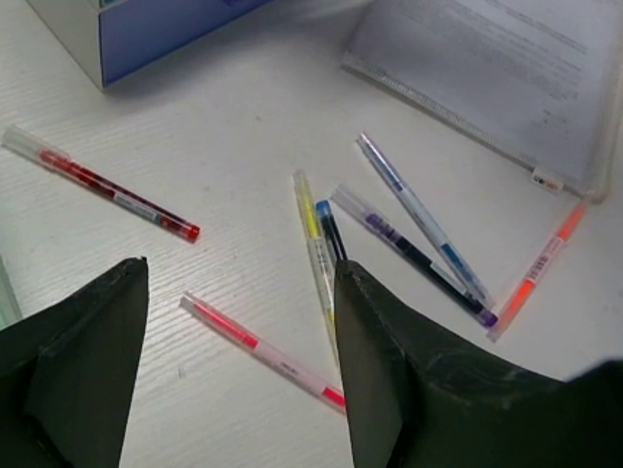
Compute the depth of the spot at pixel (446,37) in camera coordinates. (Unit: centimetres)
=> About 50 centimetres from the camera.
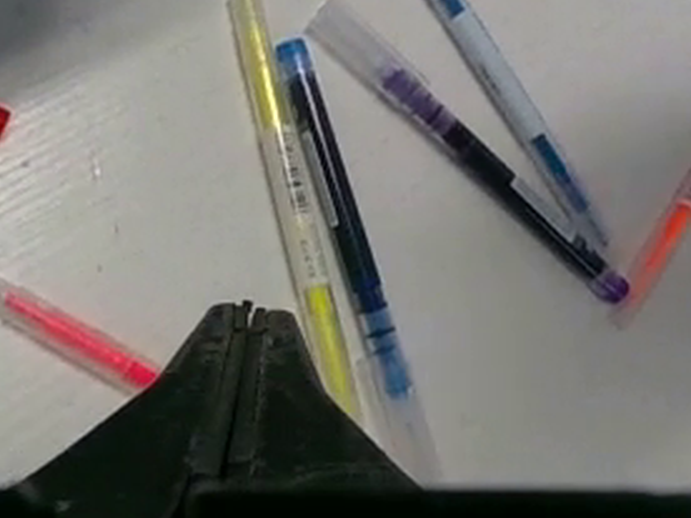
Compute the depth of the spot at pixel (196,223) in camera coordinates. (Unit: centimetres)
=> About 28 centimetres from the camera.
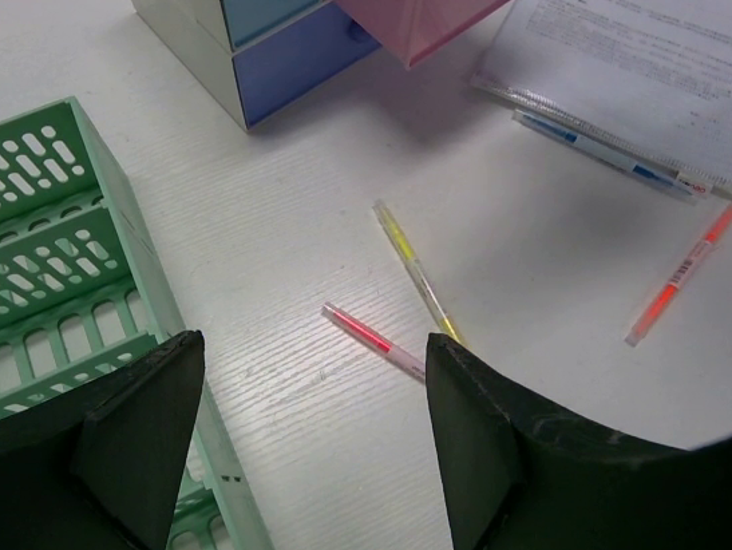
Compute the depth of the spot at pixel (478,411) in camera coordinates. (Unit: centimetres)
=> About 9 centimetres from the camera.
